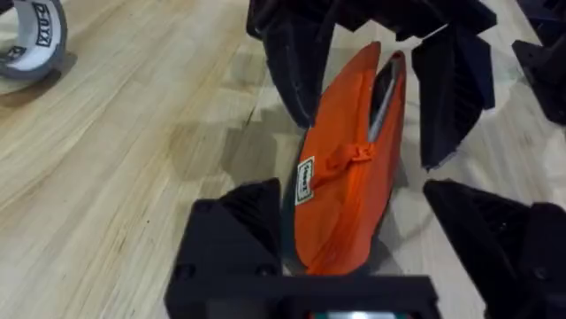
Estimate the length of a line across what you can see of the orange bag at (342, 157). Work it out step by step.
Real size ≈ 7.3 cm
Opposite edges: (303, 148), (394, 170)
Size in pixels = √((394 - 303)² + (170 - 148)²) = 94 px
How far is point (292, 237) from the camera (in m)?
0.25
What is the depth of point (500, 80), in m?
0.48
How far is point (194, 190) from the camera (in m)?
0.28
